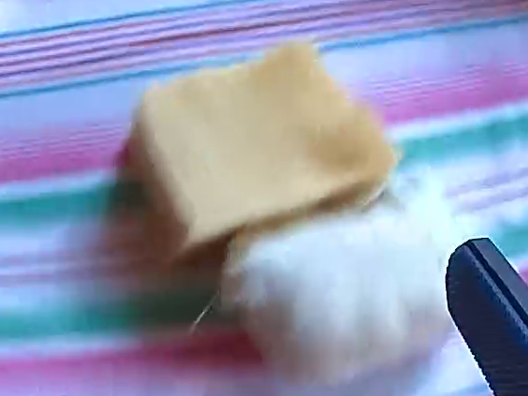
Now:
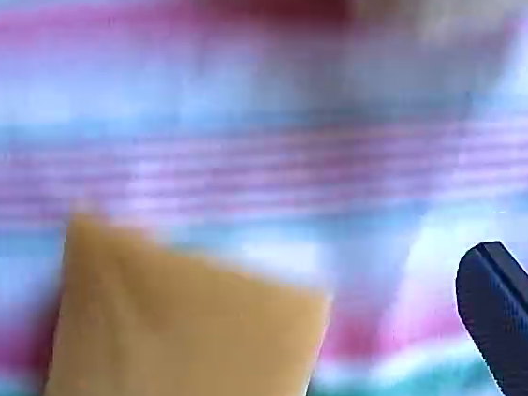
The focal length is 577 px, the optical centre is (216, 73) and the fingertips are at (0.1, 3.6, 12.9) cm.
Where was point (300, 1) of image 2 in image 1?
[232, 347]
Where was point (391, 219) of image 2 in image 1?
out of view
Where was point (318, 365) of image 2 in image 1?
out of view
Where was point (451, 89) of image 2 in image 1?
out of view
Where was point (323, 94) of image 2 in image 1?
out of view
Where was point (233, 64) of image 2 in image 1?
out of view
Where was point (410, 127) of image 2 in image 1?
out of view
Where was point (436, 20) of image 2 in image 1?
[343, 368]
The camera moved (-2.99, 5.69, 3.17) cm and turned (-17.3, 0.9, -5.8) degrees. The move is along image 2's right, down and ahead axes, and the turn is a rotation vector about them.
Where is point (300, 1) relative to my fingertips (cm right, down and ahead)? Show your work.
In image 1: (232, 347)
Lens distortion: too large to triangulate
Depth ≈ 17.4 cm
Right of the camera = (x - centre x) * depth / focal length = (300 - 216) * 17.4 / 577 = 2.5 cm
Down from the camera = (y - centre y) * depth / focal length = (1 - 73) * 17.4 / 577 = -2.2 cm
Offset = (right, down, depth) - fingertips = (2.5, -2.2, 17.4) - (0.1, 3.6, 12.9) = (2.4, -5.8, 4.5) cm
Would closing now pinch that exact spot? no
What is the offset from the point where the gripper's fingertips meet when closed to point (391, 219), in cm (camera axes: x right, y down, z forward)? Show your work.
In image 1: out of view, so can't triangulate
Depth ≈ 15.8 cm
Right of the camera ≈ 5.1 cm
Down from the camera ≈ 4.2 cm
Offset = (right, down, depth) - fingertips = (5.1, 4.2, 15.8) - (0.1, 3.6, 12.9) = (5.0, 0.6, 2.9) cm
Would closing now pinch that exact spot? no
